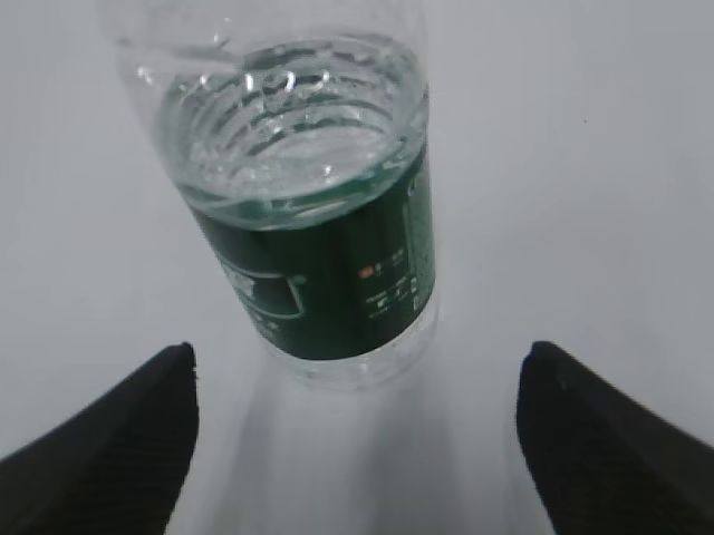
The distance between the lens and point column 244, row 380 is 16.9 cm.
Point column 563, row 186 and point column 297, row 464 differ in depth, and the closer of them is point column 297, row 464.
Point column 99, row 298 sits 19.5 cm from the camera.
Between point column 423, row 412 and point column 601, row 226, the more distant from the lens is point column 601, row 226.
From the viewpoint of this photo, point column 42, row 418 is 16.9 cm away.
